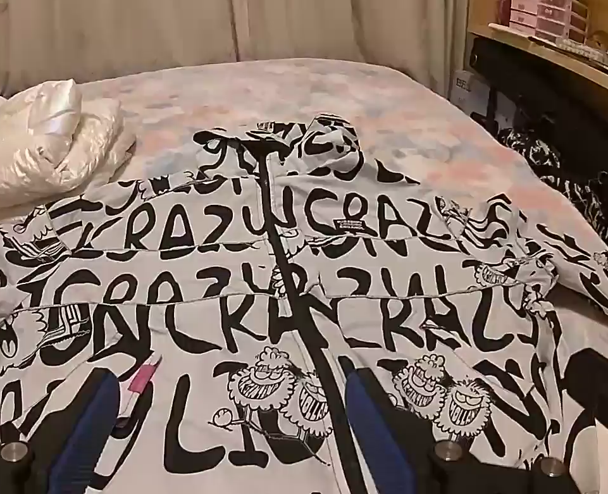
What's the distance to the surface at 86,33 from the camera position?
~1.091 m
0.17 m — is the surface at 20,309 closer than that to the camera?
nope
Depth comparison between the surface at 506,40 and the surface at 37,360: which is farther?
the surface at 506,40
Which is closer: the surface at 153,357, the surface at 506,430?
the surface at 506,430
